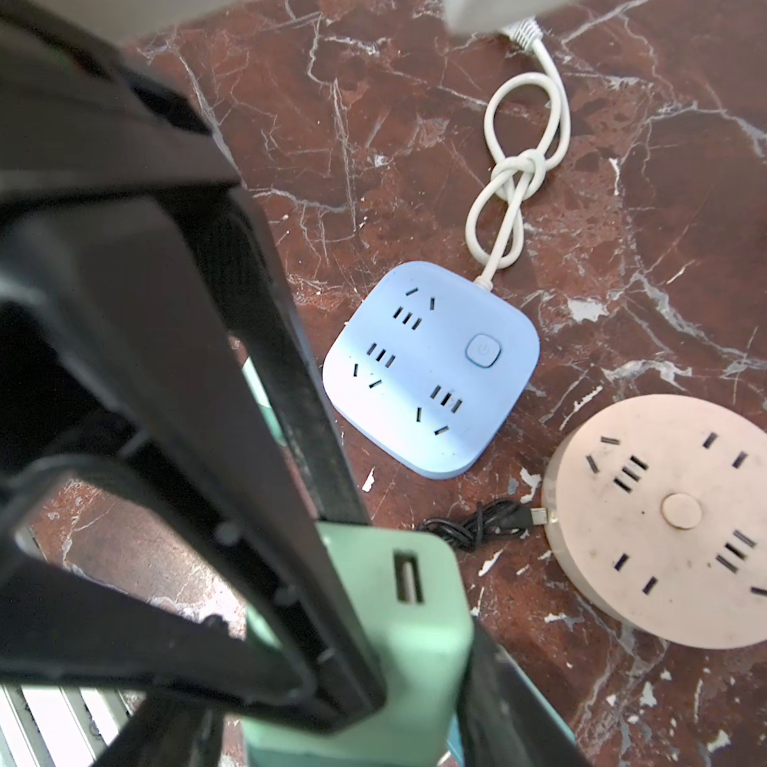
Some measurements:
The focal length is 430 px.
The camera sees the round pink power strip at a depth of 186 millimeters.
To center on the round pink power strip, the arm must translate right.
